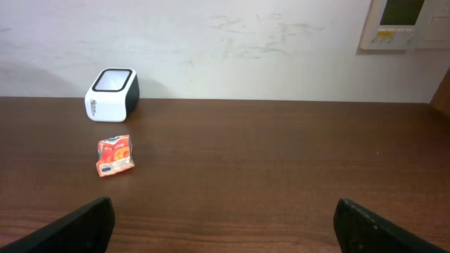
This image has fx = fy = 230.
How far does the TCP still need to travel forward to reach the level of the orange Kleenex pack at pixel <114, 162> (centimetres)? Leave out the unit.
22

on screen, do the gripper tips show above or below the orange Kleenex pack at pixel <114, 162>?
below

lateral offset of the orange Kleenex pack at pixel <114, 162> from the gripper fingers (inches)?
left 7

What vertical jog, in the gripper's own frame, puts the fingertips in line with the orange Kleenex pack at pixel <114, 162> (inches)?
down 5

